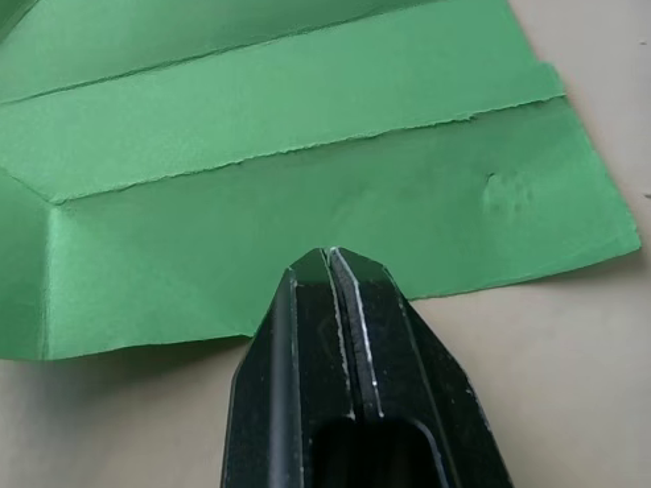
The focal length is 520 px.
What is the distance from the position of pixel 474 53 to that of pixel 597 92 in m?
0.029

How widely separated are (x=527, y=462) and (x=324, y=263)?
1.89 inches

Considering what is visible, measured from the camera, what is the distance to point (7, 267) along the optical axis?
0.100m

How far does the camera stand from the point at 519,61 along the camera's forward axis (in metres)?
0.125

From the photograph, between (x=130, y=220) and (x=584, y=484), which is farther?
(x=130, y=220)

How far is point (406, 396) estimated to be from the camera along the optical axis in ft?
0.201

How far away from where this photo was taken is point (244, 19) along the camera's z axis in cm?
13.5

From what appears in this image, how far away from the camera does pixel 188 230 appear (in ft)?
0.362

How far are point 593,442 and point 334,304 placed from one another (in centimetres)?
5.4

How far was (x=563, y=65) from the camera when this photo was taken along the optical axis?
0.122 m

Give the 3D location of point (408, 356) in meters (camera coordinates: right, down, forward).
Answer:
(0.010, 0.014, 0.066)

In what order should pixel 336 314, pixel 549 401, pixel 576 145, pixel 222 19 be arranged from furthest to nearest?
1. pixel 222 19
2. pixel 576 145
3. pixel 549 401
4. pixel 336 314

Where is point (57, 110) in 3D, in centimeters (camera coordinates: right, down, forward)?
(-6.9, -3.4, 12.7)

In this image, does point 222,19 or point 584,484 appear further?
point 222,19

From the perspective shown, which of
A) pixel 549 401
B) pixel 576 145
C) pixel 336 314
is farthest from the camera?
pixel 576 145

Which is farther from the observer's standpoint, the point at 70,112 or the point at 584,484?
the point at 70,112

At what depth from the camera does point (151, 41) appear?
0.134 meters

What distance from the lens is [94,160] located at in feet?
0.395

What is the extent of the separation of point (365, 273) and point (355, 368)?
1.8 cm

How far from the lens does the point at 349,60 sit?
0.415 ft

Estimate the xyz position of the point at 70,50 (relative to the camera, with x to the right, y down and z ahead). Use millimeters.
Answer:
(-69, -52, 134)

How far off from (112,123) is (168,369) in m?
0.063
